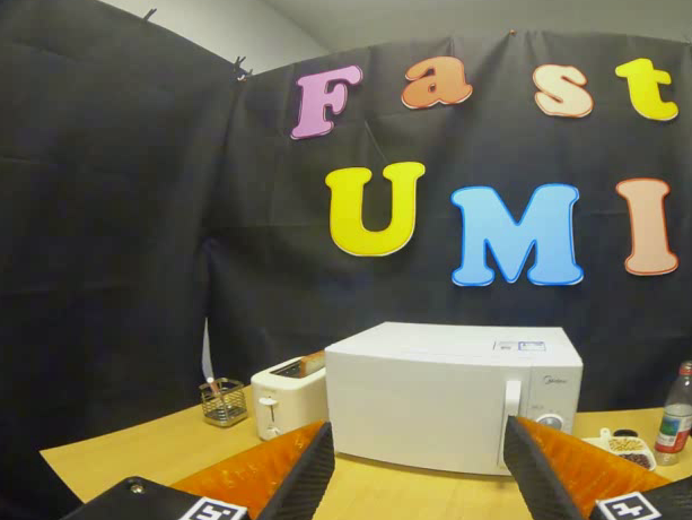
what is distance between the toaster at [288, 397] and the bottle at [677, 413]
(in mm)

About 662 millimetres.

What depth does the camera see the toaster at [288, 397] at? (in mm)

About 611 millimetres.

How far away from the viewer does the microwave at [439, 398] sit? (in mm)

About 486 millimetres.

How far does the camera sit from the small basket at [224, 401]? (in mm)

About 747 millimetres.

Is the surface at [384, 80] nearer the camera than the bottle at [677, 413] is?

Nope.

